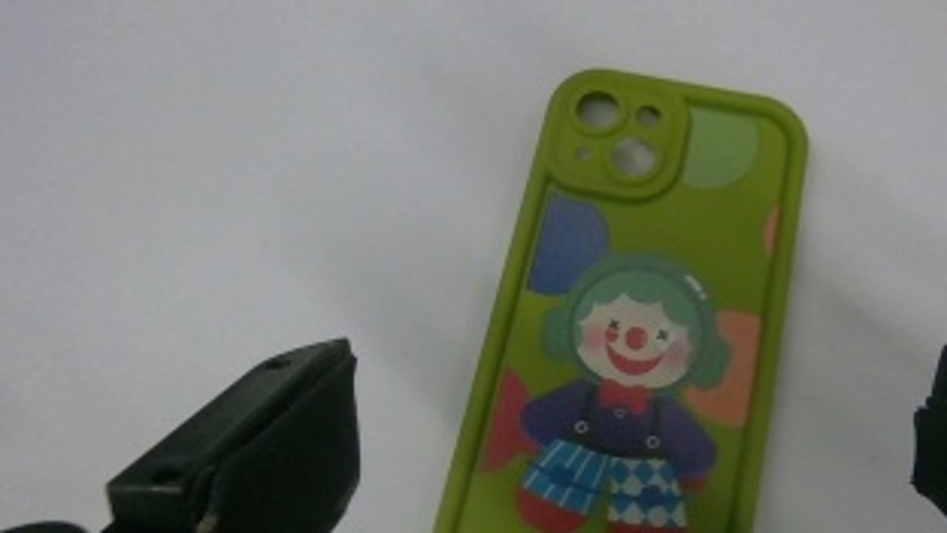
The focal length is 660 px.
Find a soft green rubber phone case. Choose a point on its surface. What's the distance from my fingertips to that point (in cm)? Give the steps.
Where the fingertips would meet: pixel (622, 376), depth: about 11.2 cm
Soft green rubber phone case: pixel (597, 513), depth: about 16.0 cm
Ahead = object depth - fingertip depth = 16.0 - 11.2 = 4.8 cm
Right of the fingertips: about -0.2 cm
Down from the fingertips: about 3.6 cm
Total distance = sqrt(ahead^2 + right^2 + down^2) = sqrt(4.8^2 + (-0.2)^2 + 3.6^2) = 6.0 cm
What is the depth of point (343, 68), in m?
0.210
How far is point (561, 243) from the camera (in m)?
0.179
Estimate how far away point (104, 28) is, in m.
0.218
